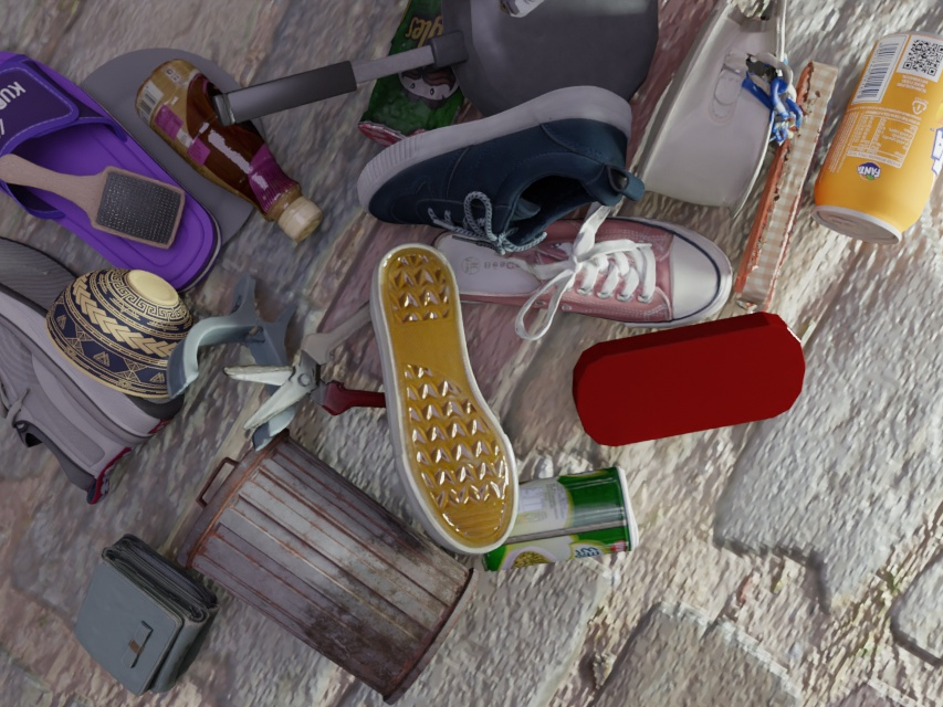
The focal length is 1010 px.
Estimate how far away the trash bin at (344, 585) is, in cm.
77.9
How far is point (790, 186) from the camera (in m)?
0.75
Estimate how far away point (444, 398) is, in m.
0.73
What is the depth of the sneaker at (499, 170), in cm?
72.6
